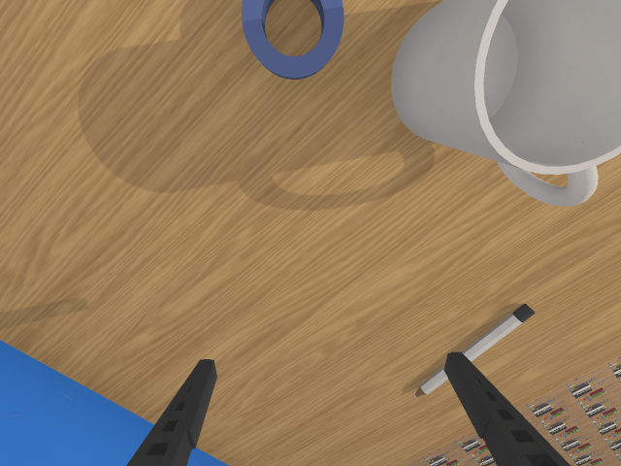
(1) Left or right: where is the mug at column 525, row 84 relative to the jaws?
Solution: right
(2) In the wrist view, how should the gripper be shifted to sit in line with the roll of tape at column 286, row 63, in cm?
Solution: 1.9 cm left / 11.8 cm up
(3) How far do I shift left or right to line up with the pencil at column 479, row 346, in cm?
Solution: 14.6 cm right
